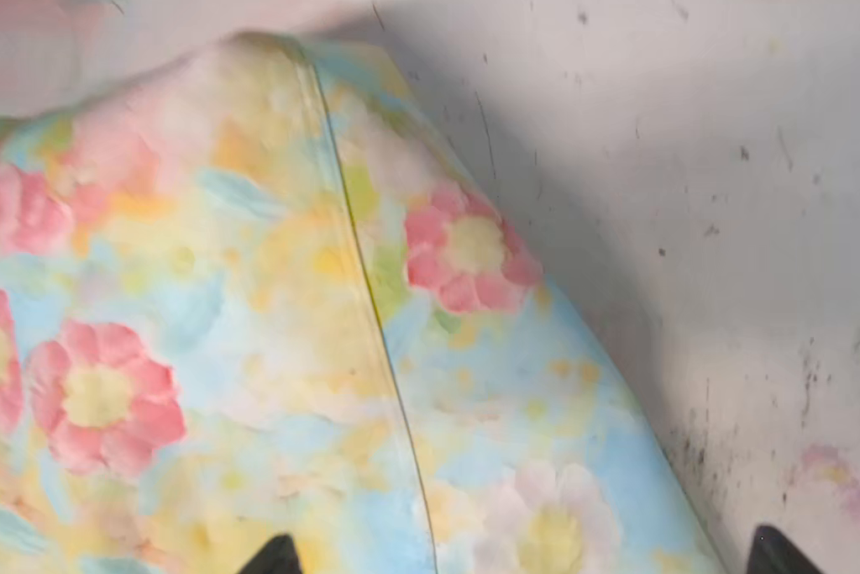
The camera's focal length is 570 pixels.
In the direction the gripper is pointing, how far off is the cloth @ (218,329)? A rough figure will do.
84mm
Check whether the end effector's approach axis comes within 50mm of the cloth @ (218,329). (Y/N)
N
